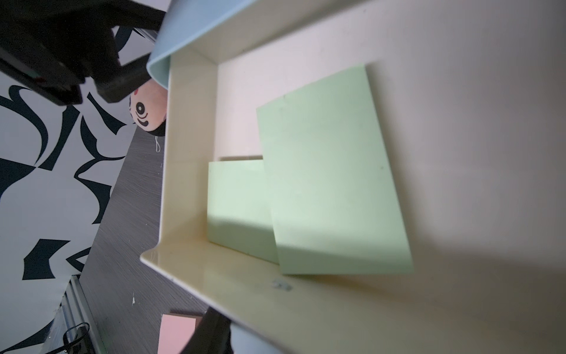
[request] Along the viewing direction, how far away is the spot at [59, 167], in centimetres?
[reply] 53.8 cm.
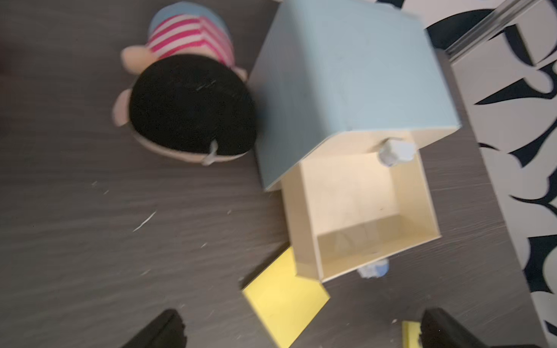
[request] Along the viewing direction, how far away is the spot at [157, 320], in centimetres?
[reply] 8.8 cm.
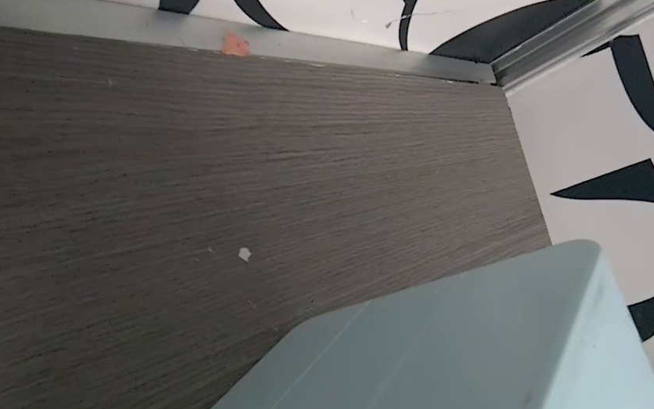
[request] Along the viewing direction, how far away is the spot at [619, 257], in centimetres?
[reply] 58.5 cm.
